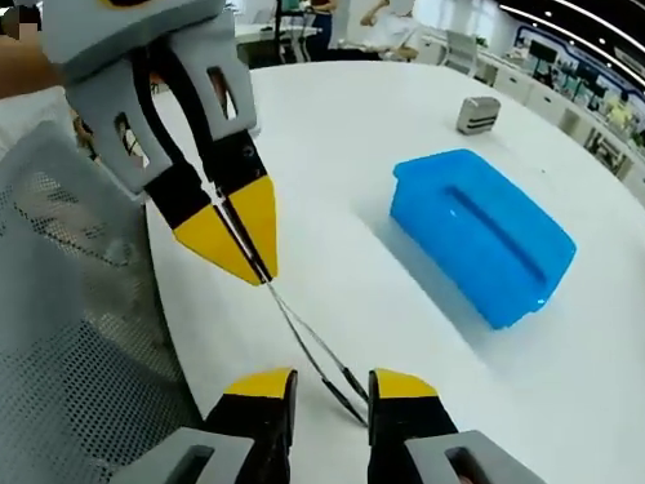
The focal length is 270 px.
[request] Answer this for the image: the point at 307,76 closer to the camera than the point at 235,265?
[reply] No
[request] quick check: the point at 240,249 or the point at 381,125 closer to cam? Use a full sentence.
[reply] Checking the point at 240,249 against the point at 381,125, the one with less depth is the point at 240,249.
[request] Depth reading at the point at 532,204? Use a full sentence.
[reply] From where the picture was taken, the point at 532,204 is about 21.3 centimeters away.
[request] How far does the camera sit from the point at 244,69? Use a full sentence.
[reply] The point at 244,69 is at a depth of 10.0 centimeters.
